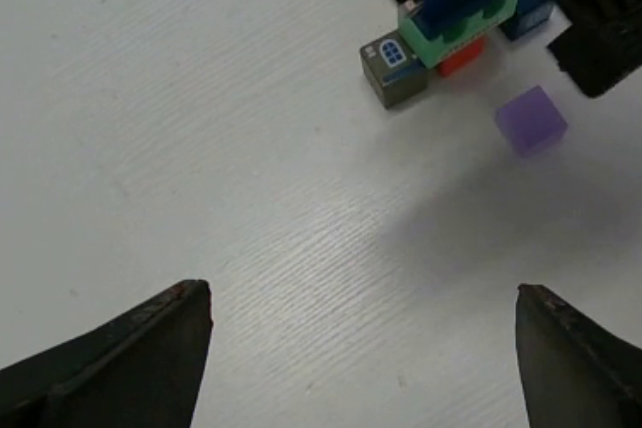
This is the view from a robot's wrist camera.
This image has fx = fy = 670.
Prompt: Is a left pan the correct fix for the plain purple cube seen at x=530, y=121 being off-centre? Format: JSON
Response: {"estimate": "no"}

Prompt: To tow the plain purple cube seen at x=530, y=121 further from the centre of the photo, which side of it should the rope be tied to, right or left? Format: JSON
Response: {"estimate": "right"}

